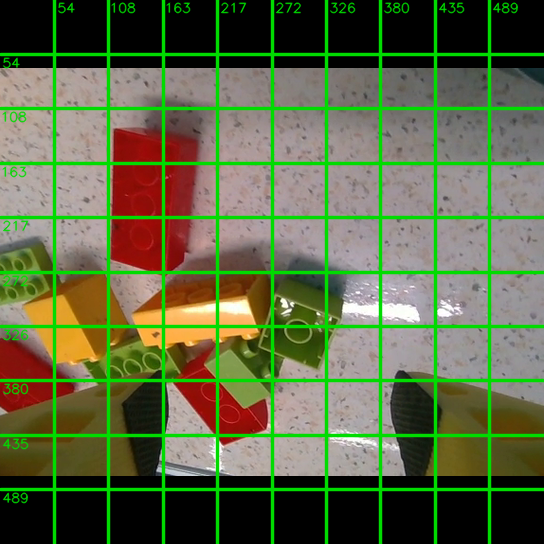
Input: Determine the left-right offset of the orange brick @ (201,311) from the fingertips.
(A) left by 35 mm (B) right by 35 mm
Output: (A)
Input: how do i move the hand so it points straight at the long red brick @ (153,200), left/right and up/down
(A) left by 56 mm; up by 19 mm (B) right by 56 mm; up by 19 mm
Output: (A)
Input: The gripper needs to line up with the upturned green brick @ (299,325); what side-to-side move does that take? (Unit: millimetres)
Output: right by 11 mm
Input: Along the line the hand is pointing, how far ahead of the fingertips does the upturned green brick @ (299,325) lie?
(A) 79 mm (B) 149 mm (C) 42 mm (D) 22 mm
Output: (A)
